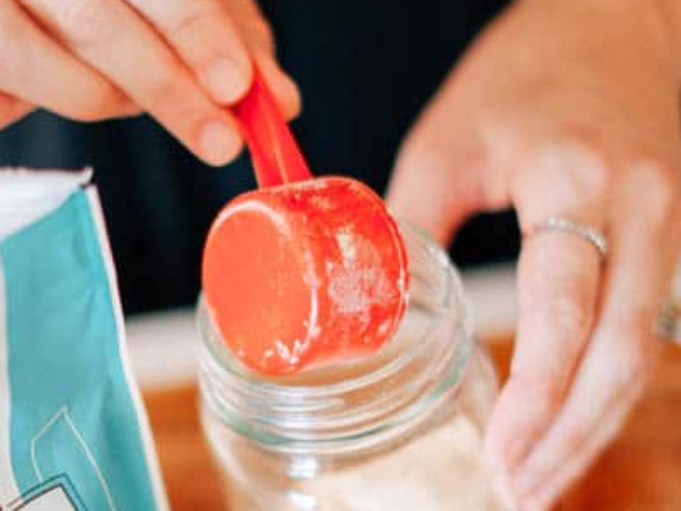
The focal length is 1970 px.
In reality, the red measuring scoop at 300,258 is 4.8 cm wide.
The scene depth at the glass mason jar at 373,501 is 51.8 cm.
The 3D distance between the red measuring scoop at 300,258 and the glass mason jar at 373,501 comes to 8.9 cm.
